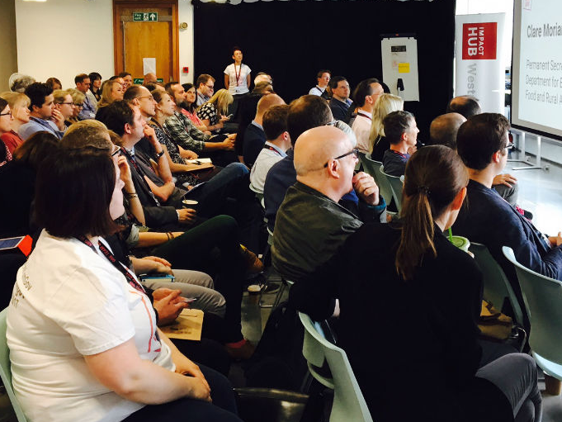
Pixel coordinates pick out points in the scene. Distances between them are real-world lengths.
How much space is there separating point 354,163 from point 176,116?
5543 mm

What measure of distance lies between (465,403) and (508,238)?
1136 millimetres

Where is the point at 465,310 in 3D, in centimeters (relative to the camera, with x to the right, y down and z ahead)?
(47, 25, 181)

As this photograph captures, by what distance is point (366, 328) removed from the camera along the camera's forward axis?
75.9 inches

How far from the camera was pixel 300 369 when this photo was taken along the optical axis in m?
3.25

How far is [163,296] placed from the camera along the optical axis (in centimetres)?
277

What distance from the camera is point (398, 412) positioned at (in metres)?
1.87

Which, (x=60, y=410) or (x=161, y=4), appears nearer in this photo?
(x=60, y=410)

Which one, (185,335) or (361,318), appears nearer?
(361,318)

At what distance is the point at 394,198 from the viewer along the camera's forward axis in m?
5.03

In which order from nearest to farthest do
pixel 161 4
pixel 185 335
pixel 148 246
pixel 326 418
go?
pixel 185 335 < pixel 326 418 < pixel 148 246 < pixel 161 4

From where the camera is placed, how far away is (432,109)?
15.0m

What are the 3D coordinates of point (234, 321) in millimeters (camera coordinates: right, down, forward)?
(-238, 571, 3768)

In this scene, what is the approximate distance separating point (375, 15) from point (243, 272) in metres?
11.7

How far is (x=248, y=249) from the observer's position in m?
5.45

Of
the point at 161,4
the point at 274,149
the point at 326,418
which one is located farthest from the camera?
the point at 161,4

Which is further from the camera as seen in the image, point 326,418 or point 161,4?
point 161,4

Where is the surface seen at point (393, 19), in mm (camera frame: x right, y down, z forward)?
(2305, -3933, 14806)

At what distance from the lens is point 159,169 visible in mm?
5301

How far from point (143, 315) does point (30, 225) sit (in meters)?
1.68

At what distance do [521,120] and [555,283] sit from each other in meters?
7.17

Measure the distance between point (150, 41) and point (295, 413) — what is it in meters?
13.7

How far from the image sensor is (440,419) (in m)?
1.83
